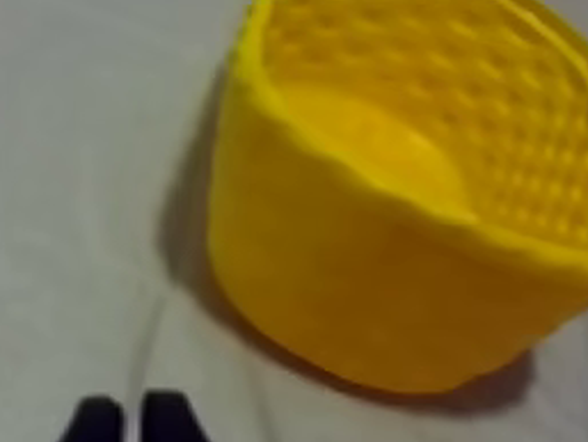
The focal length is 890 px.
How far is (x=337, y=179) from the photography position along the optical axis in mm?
276

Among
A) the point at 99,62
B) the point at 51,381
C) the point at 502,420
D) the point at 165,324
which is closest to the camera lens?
the point at 51,381

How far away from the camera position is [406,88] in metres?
0.483

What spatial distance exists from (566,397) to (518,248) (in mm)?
157

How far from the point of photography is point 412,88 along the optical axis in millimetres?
483

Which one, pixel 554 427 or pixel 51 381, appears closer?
pixel 51 381

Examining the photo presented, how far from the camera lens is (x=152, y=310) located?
13.44 inches

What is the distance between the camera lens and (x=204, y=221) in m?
0.388

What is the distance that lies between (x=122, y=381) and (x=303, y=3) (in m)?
0.219

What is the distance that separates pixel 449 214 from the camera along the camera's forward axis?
10.84 inches

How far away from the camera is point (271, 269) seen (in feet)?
1.052

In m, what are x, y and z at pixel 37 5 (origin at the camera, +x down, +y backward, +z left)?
(-0.115, -0.448, 0.134)

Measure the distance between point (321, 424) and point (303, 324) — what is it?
4.0 centimetres

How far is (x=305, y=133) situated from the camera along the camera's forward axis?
0.278 meters

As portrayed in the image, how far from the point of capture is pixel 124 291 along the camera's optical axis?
1.123 ft

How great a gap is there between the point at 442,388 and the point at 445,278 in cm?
8.4

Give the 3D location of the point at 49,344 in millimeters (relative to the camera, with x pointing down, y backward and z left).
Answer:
(45, -311, 88)

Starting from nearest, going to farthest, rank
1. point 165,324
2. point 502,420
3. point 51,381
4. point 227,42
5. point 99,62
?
point 51,381 → point 165,324 → point 502,420 → point 99,62 → point 227,42

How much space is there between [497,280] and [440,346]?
4.6cm

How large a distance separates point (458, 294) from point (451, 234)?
31 millimetres

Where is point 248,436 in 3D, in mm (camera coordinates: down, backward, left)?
(79, -320, 16)

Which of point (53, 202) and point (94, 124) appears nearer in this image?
point (53, 202)

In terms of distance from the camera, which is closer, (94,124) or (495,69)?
(94,124)
